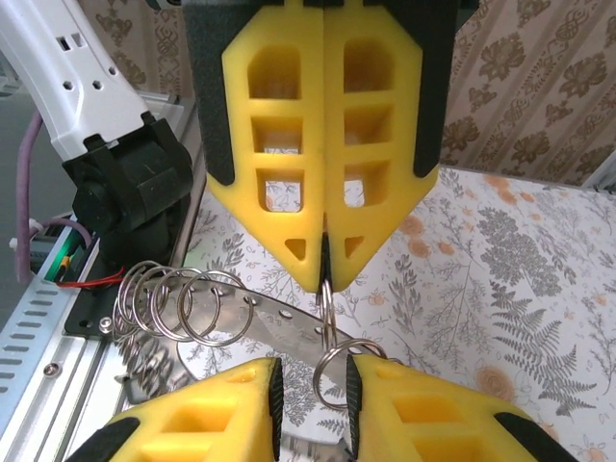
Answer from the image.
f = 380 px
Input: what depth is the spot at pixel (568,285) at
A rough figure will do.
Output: 19 inches
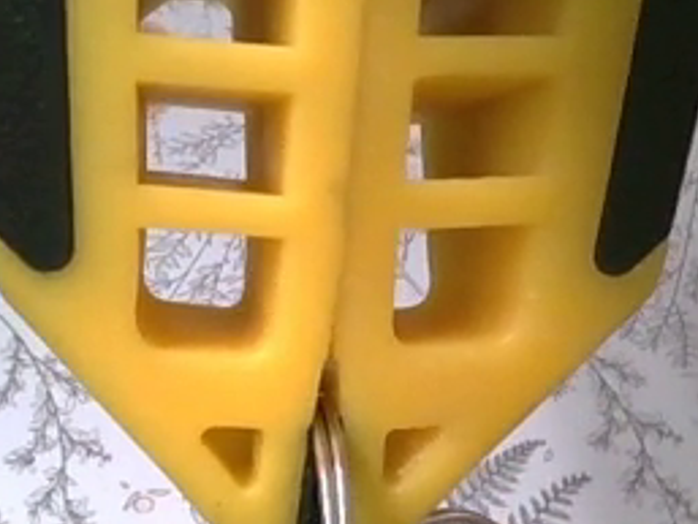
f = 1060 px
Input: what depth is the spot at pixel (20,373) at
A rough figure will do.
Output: 15 inches
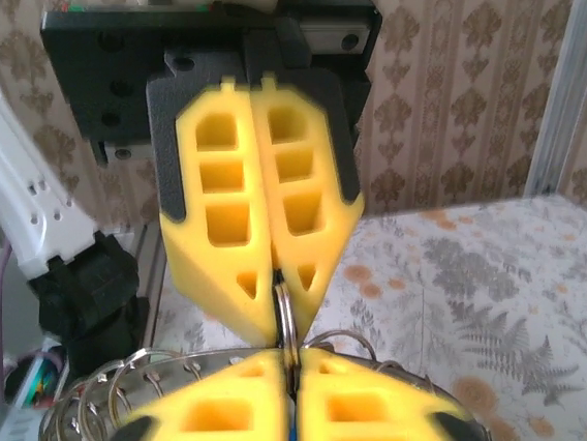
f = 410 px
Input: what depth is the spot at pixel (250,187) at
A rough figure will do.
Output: 4 inches
